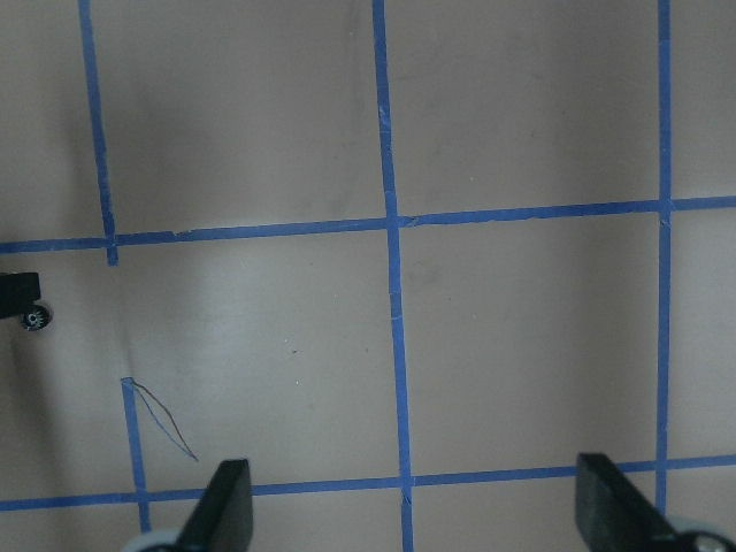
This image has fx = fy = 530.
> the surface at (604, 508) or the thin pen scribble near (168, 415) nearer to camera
The surface at (604, 508)
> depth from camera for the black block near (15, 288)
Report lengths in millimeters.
Roughly 354 mm
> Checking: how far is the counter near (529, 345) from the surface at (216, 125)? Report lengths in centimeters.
Roughly 33.4 cm
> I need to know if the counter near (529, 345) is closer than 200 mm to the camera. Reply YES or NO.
NO
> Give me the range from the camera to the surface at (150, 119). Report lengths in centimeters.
Roughly 45.2 cm
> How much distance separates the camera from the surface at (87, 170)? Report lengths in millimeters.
Roughly 458 mm
